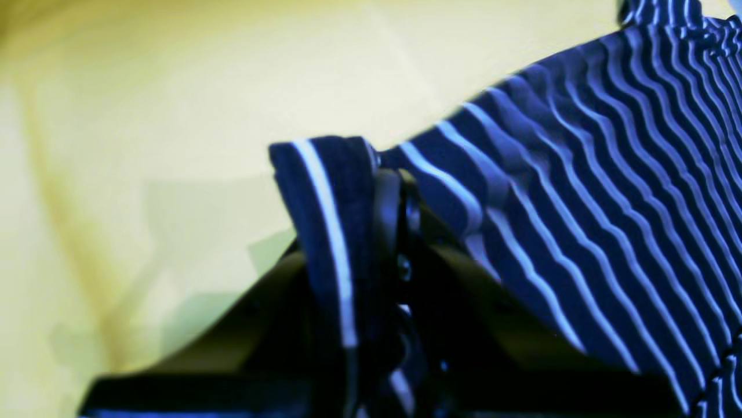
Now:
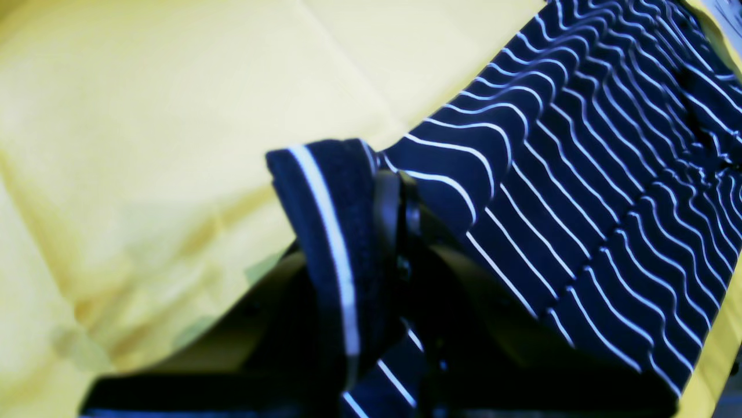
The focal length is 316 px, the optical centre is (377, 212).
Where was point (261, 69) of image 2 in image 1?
[370, 116]
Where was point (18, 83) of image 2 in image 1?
[112, 101]
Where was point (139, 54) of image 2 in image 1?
[245, 85]
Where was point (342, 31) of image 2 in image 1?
[459, 82]
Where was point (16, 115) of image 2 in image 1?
[103, 138]
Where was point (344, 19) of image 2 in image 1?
[462, 68]
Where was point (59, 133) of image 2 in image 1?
[146, 166]
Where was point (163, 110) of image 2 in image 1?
[261, 151]
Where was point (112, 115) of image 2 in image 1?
[205, 151]
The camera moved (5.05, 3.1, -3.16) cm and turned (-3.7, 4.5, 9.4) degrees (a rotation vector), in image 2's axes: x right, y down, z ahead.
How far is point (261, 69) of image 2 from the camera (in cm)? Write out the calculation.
Match in image 1: (370, 116)
Lens distortion: small
With the camera's turn undone = (370, 116) rotated by (3.7, -4.5, -9.4) degrees = (327, 97)
Disparity in x = 327 − 261 = 66 px
Pixels from centre = 327 − 377 = -50 px
Depth = (focal length × move right − pixels from centre × move ahead) ÷ disparity = (316 × 5.05 − (-50) × (-3.16)) ÷ 66 = (1595.8 − 158) ÷ 66 = 1437.8 ÷ 66 = 21.8 cm
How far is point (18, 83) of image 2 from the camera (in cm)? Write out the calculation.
Match in image 1: (112, 101)
Lens distortion: too large to triangulate
Estimated depth ≈ 17.0 cm
